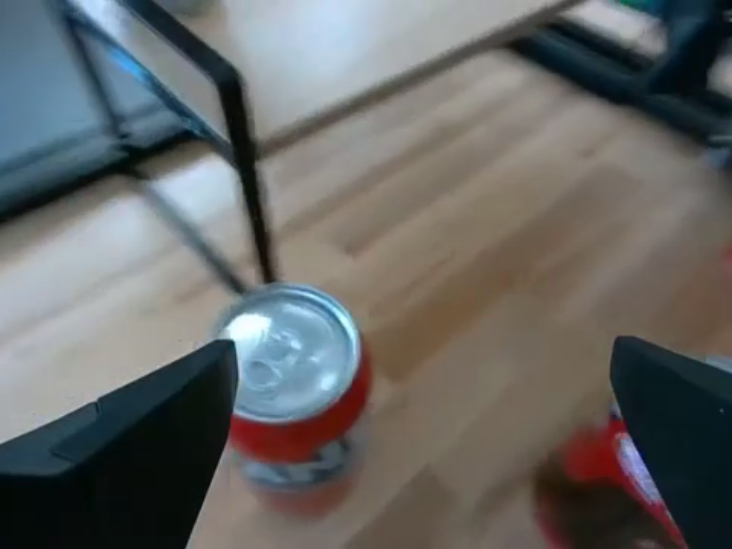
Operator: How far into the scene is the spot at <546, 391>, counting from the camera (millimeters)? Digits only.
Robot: 299
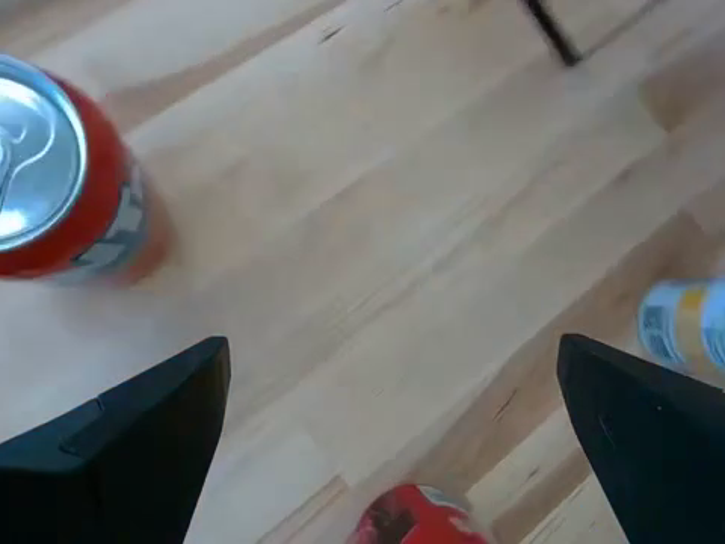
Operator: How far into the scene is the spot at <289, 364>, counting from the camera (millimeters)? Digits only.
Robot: 261
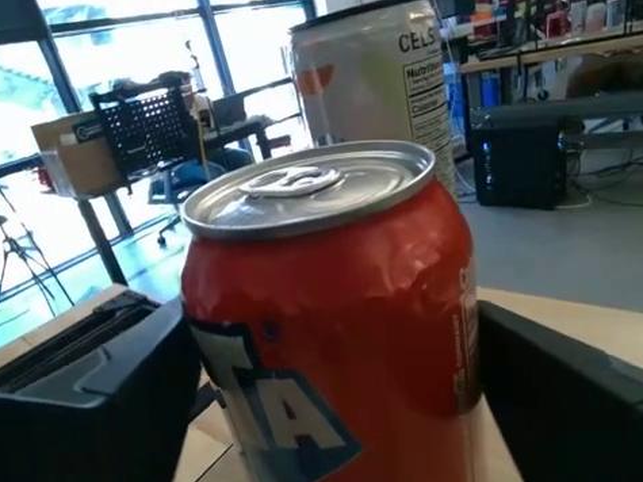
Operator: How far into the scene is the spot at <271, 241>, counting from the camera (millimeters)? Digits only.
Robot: 75
